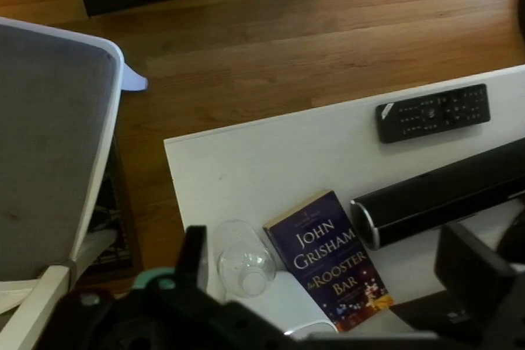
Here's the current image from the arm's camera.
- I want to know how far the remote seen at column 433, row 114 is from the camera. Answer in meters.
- about 0.595 m
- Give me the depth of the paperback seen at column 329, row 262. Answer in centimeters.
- about 59.5 cm
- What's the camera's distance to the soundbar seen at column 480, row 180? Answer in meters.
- about 0.567 m
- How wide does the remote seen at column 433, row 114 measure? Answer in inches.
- about 2.1 in
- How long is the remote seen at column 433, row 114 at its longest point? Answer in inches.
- about 6.4 in
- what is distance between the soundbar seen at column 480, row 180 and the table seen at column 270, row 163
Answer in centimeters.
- about 27.9 cm
